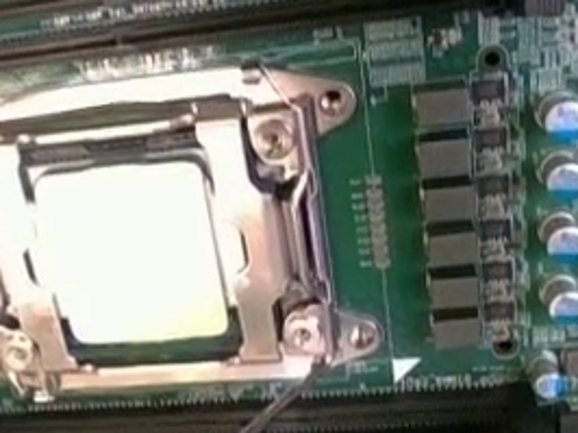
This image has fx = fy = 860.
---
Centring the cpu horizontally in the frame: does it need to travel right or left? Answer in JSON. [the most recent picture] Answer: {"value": "right"}
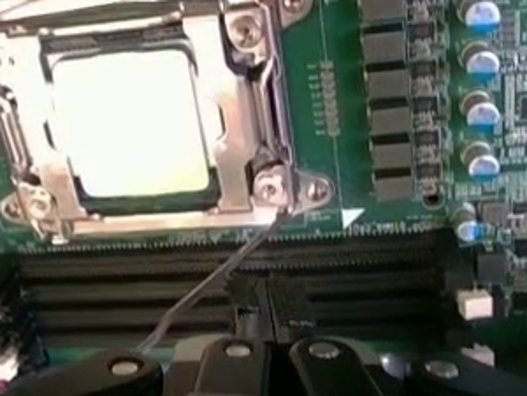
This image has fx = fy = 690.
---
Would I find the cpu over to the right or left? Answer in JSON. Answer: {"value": "left"}
